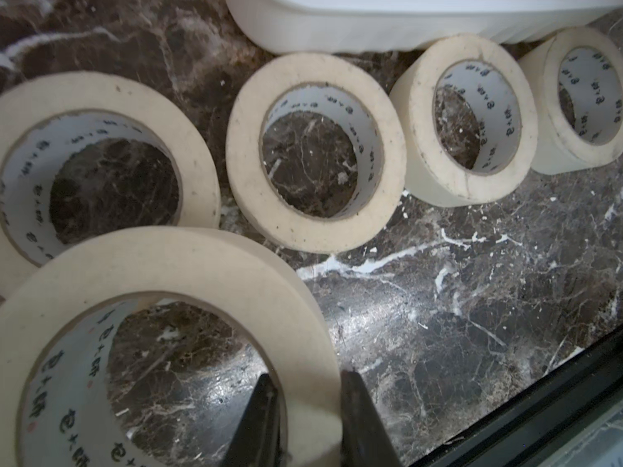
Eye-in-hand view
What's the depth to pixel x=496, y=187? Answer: The camera is 20.7 cm from pixel x=496, y=187.
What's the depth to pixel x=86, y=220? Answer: The camera is 16.7 cm from pixel x=86, y=220.
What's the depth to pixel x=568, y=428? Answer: The camera is 26.9 cm from pixel x=568, y=428.
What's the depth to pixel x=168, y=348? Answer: The camera is 17.8 cm from pixel x=168, y=348.
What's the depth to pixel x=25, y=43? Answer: The camera is 15.9 cm from pixel x=25, y=43.
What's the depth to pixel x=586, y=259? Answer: The camera is 28.4 cm from pixel x=586, y=259.
